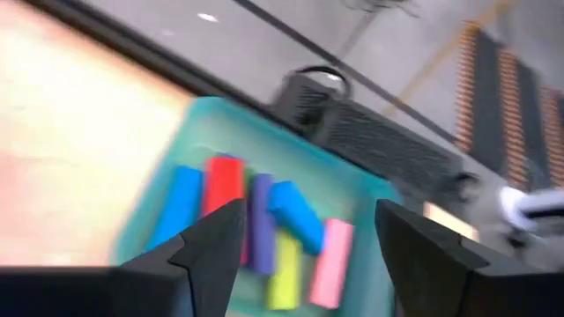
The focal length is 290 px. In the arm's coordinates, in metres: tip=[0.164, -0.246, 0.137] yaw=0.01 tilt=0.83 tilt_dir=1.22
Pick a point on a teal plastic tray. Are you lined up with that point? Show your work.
Teal plastic tray: at (370, 188)
Where the gripper would land, going straight down: (232, 248)
Gap right in the image ≈ 0.112 m
Gap up in the image ≈ 0.052 m
Image right, in the arm's axes = (cos(yaw), sin(yaw)) = (cos(0.01), sin(0.01)) = (1.000, 0.010)
Image up, in the arm's axes = (-sin(yaw), cos(yaw)) = (-0.010, 1.000)
Move = gap right × image right + gap up × image up = 0.112 × (1.000, 0.010) + 0.052 × (-0.010, 1.000) = (0.111, 0.053) m
Goal = tip + move = (0.164, -0.246) + (0.111, 0.053) = (0.275, -0.193) m
Length of the move = √(0.111² + 0.053²) = 0.123 m
Lined up (within 0.02 m)? 0.123 ≥ 0.02, so no
